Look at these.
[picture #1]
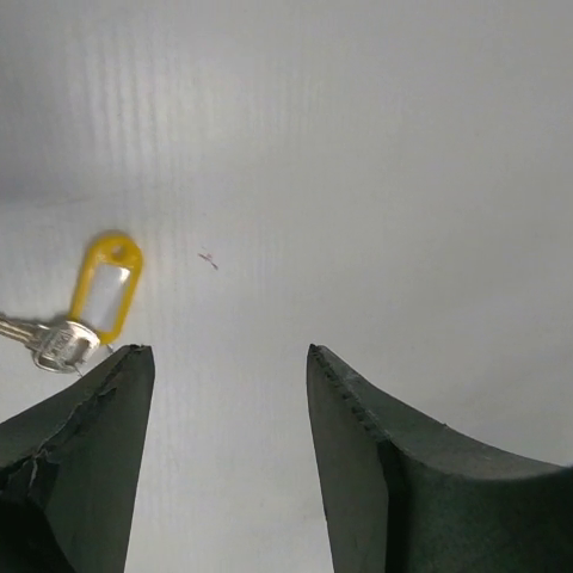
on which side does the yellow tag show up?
Left
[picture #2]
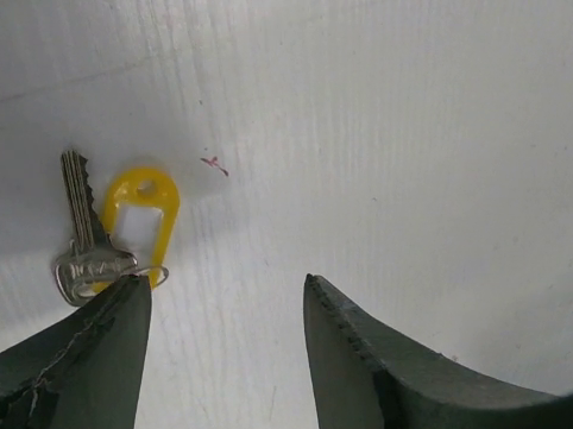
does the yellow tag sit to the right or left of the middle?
Left
